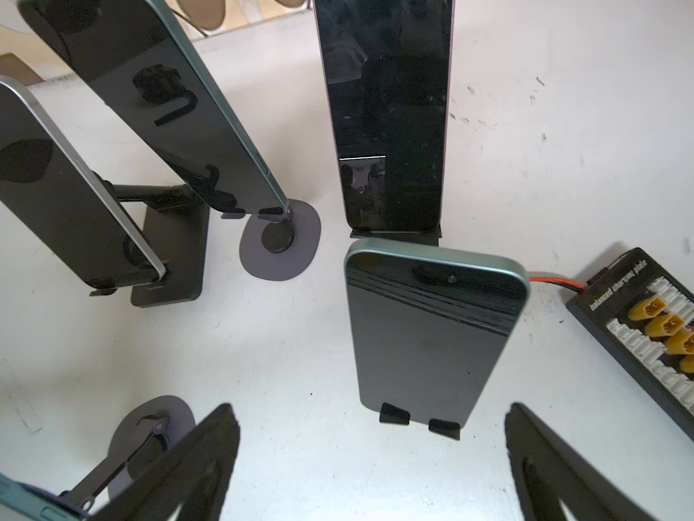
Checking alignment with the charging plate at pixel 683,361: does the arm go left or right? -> right
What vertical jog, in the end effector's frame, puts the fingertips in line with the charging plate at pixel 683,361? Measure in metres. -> down 0.067
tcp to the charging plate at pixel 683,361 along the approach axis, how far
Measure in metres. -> 0.085
